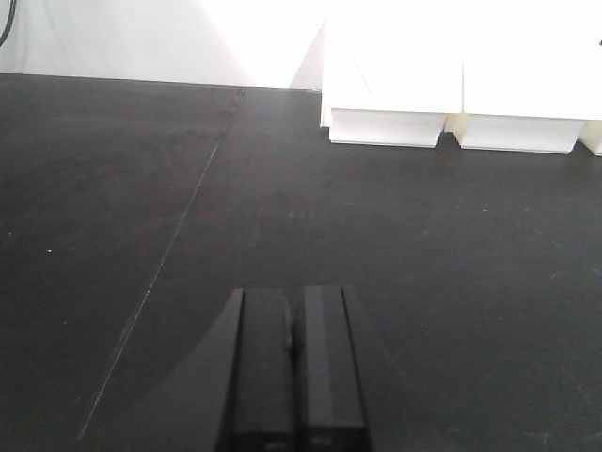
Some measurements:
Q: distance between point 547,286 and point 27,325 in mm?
372
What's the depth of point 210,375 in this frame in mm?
80
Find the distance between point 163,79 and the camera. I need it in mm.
751
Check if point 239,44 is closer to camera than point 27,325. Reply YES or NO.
NO.
